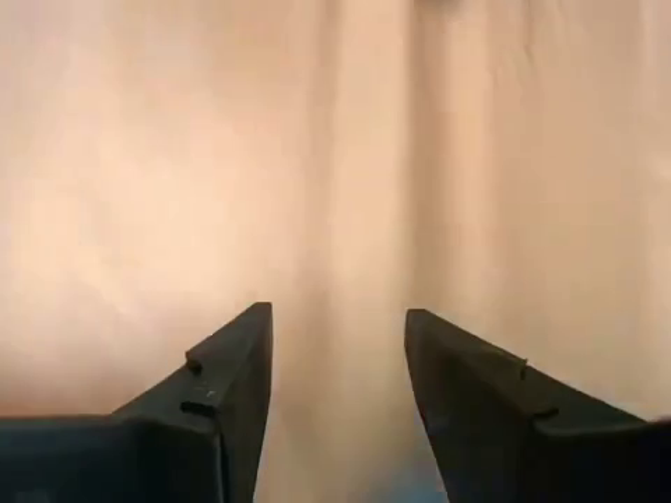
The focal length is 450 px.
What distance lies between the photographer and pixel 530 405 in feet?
0.212

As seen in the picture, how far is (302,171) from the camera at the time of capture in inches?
8.90

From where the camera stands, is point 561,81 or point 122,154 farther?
point 561,81

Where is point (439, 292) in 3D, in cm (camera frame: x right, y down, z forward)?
(5.2, 2.1, 23.2)

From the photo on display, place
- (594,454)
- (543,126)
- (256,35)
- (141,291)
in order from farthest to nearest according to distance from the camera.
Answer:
(543,126), (256,35), (141,291), (594,454)

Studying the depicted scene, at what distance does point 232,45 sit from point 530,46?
16.6 centimetres

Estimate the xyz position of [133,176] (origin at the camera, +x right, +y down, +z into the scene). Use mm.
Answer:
(-96, -35, 208)

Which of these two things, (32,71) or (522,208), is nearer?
(32,71)

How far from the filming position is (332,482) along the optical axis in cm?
21.0

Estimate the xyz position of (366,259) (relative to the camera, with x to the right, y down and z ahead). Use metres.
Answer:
(0.015, 0.004, 0.227)

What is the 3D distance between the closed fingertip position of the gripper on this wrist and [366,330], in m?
0.115

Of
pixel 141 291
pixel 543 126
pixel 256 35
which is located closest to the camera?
pixel 141 291

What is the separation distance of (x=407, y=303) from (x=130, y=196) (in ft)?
0.471

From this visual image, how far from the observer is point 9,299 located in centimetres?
19.0

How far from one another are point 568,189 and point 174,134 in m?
0.210

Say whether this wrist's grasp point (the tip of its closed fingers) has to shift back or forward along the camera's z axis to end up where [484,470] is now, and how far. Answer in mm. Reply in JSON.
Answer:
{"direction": "back", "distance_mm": 38}

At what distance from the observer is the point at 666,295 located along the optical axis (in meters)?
0.259

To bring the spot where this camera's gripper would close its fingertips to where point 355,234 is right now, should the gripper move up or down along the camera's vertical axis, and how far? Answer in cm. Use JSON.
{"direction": "up", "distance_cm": 2.9}

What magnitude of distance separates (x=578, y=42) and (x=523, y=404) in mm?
274

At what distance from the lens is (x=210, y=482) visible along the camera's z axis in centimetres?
5.8

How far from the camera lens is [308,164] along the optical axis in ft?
0.745

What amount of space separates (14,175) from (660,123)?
1.136 ft

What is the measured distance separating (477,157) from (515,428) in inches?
8.04

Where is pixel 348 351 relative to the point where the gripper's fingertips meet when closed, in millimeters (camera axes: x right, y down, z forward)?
(3, 28, 109)

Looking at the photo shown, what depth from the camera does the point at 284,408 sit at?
0.209 meters

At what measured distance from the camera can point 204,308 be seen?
0.208m

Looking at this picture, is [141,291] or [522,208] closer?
[141,291]
